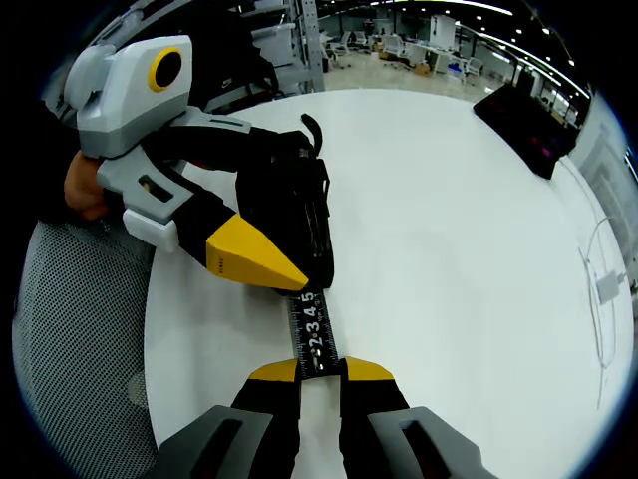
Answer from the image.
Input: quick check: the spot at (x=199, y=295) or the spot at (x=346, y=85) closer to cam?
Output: The spot at (x=199, y=295).
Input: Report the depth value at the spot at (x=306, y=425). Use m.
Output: Approx. 0.107 metres.
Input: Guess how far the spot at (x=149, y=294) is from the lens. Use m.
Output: Approx. 0.163 metres.
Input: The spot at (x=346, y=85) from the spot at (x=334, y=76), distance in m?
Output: Approx. 0.489 metres.
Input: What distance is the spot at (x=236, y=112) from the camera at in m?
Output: Approx. 0.350 metres.
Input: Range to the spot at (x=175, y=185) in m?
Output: Approx. 0.090 metres.
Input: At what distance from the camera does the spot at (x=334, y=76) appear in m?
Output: Approx. 2.194 metres.
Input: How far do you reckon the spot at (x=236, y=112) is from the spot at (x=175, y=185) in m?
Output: Approx. 0.383 metres.
